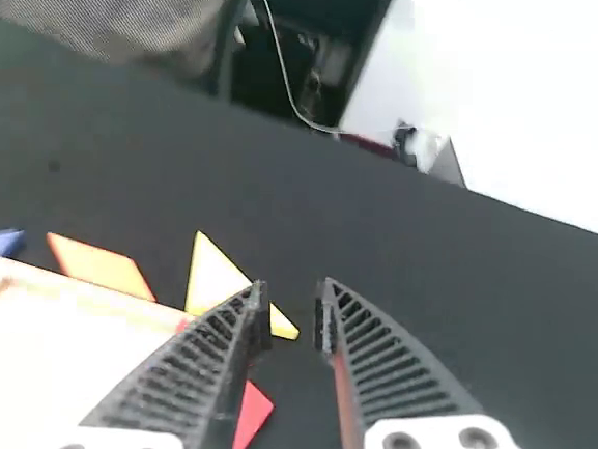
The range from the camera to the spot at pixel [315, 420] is 25.6 centimetres.
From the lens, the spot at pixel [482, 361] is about 31.8 centimetres away.
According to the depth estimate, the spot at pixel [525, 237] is 42.1 centimetres from the camera.
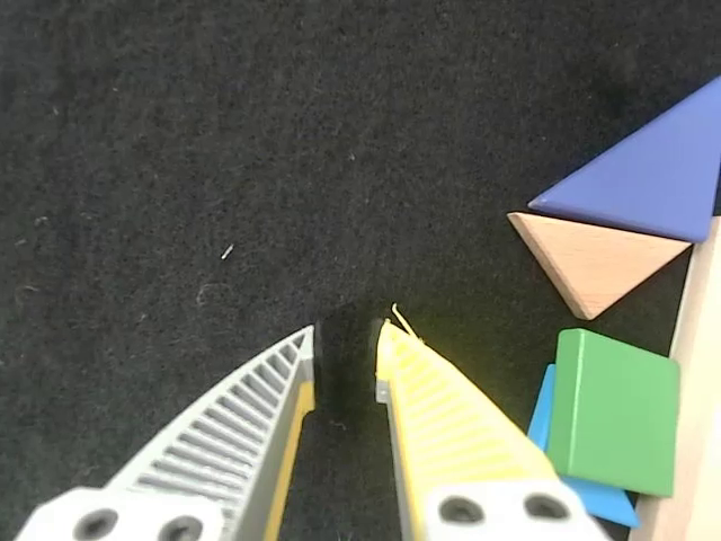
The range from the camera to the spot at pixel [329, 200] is 13.7 centimetres.
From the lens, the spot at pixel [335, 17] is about 13.9 centimetres away.
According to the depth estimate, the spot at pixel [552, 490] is 7.2 centimetres from the camera.
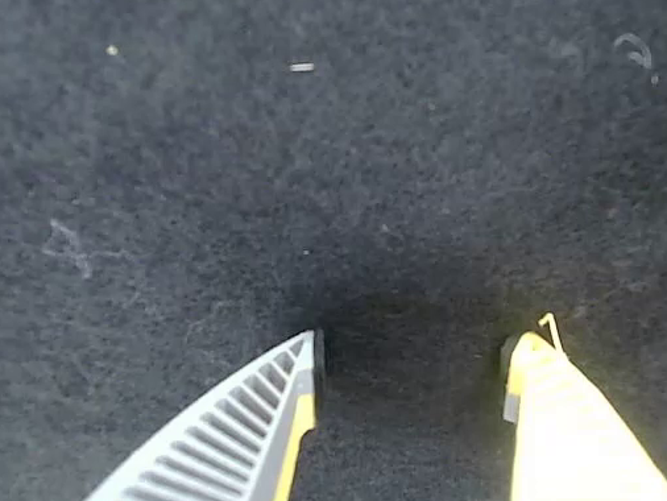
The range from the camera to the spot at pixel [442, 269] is 10.5 centimetres.
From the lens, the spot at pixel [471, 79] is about 8.8 centimetres away.
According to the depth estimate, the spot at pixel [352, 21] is 8.4 centimetres from the camera.
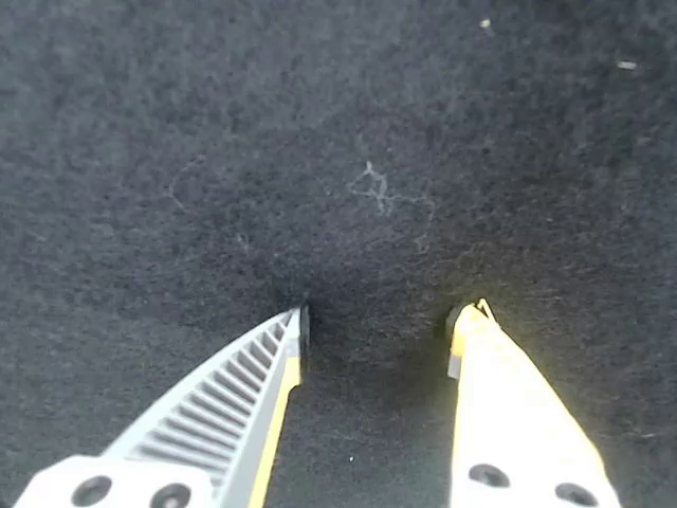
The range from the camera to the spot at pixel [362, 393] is 13.0 centimetres.
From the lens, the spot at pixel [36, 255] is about 10.5 centimetres away.
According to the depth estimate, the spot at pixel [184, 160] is 9.2 centimetres from the camera.
